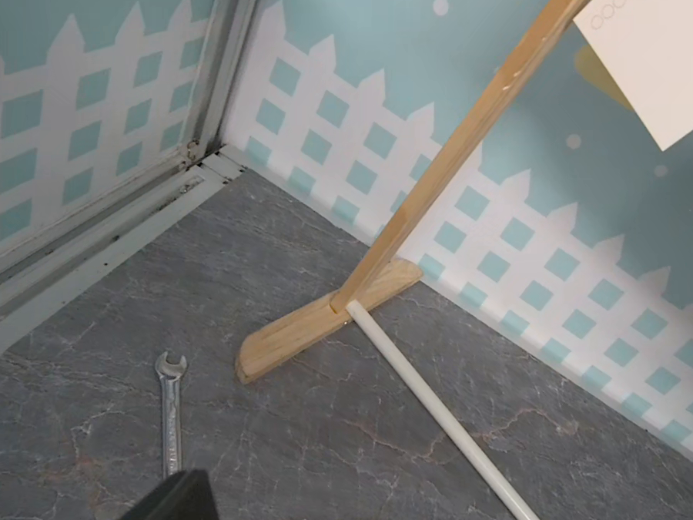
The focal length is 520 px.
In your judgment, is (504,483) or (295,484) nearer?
(295,484)

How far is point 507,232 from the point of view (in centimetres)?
54.4

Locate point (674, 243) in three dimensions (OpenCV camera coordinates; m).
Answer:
(0.338, -0.015, 0.478)

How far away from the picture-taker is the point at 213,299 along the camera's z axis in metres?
0.462

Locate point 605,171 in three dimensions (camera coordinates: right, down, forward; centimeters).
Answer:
(25.8, -8.2, 46.9)

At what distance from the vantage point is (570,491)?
465mm

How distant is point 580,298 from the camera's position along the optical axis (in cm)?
54.9

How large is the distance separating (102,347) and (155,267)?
3.07 inches

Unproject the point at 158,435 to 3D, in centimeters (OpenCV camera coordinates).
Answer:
(-11.7, 10.5, 38.0)

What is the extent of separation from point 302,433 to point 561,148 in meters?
0.336

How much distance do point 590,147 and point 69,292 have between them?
451mm

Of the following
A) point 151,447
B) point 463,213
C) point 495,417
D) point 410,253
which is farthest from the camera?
point 410,253

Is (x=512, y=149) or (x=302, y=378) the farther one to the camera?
(x=512, y=149)

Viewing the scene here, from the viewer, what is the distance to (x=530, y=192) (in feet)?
1.675

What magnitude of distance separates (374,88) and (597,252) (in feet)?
0.939

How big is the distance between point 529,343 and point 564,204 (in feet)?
0.592

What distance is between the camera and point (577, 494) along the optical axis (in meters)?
0.466

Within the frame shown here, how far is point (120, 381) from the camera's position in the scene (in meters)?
0.394

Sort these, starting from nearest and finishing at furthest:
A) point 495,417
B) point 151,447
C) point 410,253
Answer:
point 151,447
point 495,417
point 410,253

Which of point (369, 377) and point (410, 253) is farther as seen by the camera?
point (410, 253)

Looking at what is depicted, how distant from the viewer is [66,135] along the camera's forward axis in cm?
45.0

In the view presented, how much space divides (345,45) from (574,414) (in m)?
0.431

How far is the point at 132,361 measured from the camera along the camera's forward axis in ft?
1.329
